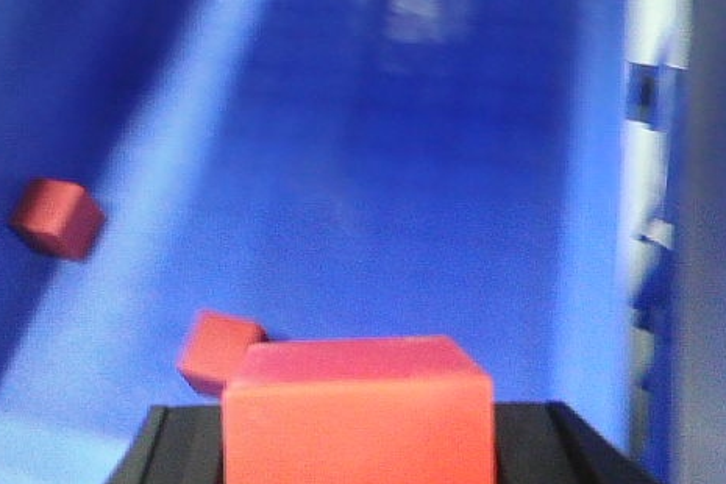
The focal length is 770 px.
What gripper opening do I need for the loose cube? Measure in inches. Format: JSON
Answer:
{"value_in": 1.8}
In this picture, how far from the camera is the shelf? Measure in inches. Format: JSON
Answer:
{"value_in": 16.5}
